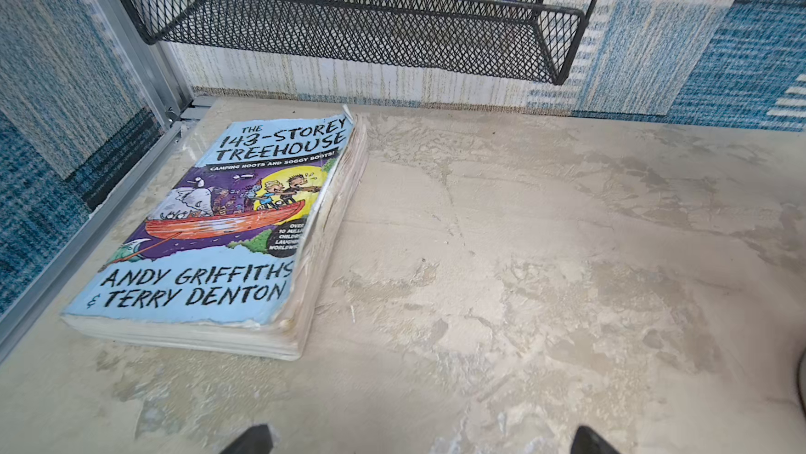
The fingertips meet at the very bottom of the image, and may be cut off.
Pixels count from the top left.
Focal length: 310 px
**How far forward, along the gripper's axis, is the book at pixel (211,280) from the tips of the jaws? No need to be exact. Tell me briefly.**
The book: 8cm.

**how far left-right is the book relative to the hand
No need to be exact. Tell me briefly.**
11cm left or so.

